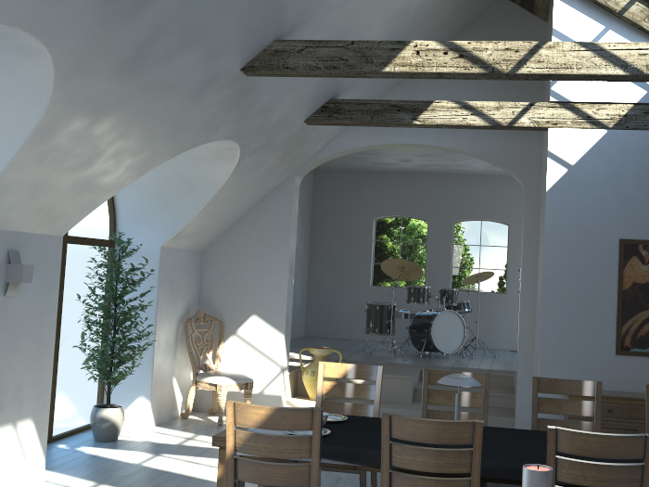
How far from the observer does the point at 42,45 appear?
4327 millimetres

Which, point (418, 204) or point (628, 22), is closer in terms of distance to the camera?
point (628, 22)

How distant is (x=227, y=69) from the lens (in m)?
5.97

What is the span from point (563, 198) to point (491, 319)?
6.63 meters

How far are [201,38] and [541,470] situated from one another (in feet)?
12.8

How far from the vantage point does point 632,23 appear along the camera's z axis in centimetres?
735

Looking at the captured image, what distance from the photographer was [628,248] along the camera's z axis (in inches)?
288

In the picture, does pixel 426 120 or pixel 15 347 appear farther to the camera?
pixel 426 120

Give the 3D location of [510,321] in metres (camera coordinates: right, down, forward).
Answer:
(3.14, 1.32, 13.77)

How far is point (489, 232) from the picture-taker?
46.0 feet

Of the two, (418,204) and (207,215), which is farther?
(418,204)

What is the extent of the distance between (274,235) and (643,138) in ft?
13.5

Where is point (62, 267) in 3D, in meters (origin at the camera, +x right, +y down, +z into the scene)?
(-2.35, 0.21, 7.56)

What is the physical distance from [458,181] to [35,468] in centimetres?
932

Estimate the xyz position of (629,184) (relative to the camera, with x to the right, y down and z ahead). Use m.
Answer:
(2.78, -0.54, 7.34)

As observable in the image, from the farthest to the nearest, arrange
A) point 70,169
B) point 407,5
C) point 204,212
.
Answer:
1. point 204,212
2. point 407,5
3. point 70,169

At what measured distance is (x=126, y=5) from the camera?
177 inches

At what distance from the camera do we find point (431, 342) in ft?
38.2

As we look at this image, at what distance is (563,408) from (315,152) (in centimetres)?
461

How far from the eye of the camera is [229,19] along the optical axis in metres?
5.36

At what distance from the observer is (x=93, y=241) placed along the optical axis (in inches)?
318

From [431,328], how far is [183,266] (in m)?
4.11

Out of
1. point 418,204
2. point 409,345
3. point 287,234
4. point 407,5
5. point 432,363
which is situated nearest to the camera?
point 407,5
